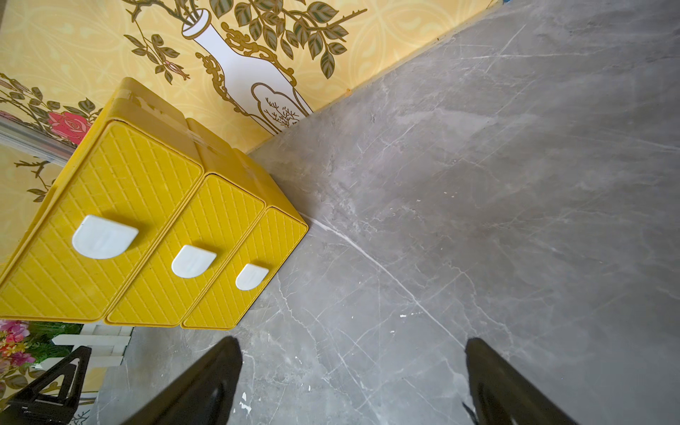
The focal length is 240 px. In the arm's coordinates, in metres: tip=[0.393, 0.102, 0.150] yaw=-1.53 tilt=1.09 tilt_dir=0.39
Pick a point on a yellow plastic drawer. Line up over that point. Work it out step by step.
Yellow plastic drawer: pixel (272, 239)
Going straight down, the gripper lands at: (442, 357)
Gap right in the picture ≈ -0.181 m
Gap up in the picture ≈ 0.122 m
Picture right, in the arm's axes = (cos(yaw), sin(yaw)) = (cos(-1.53), sin(-1.53)) = (0.041, -0.999)
Picture up, in the arm's axes = (-sin(yaw), cos(yaw)) = (0.999, 0.041)
Move = gap right × picture right + gap up × picture up = -0.181 × (0.041, -0.999) + 0.122 × (0.999, 0.041) = (0.114, 0.186) m
New position = tip + move = (0.393, 0.102) + (0.114, 0.186) = (0.507, 0.288) m
Length of the move = √(0.114² + 0.186²) = 0.218 m
Lined up before moving (within 0.02 m)? 0.218 ≥ 0.02, so no
